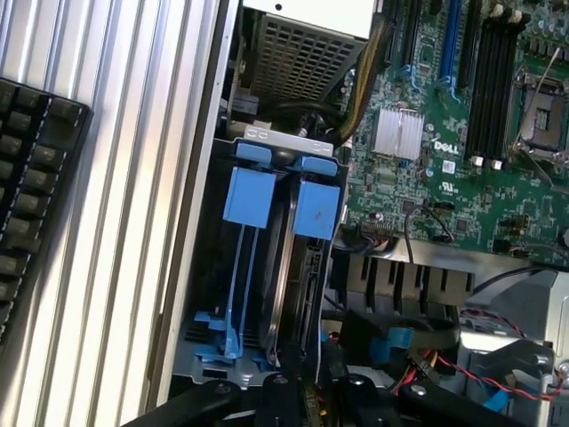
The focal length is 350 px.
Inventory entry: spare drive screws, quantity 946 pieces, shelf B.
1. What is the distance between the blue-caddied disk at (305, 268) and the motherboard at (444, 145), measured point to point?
approximately 23.0 centimetres
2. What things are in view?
An open computer case with a circuit board, blue drive caddies, cables and a perforated metal box, plus a ribbed metal surface, a black keyboard and a dark gripper.
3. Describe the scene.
An opened computer is seen from above, with its insides exposed. Blue plastic drive holders sit near the middle, beside a green circuit board and various wires. A ribbed silver surface and part of a keyboard are on the left, and a dark gripper reaches in from the bottom.
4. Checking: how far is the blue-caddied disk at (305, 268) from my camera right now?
approximately 17.6 centimetres
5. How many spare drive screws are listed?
946 pieces.
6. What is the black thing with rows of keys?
A keyboard.
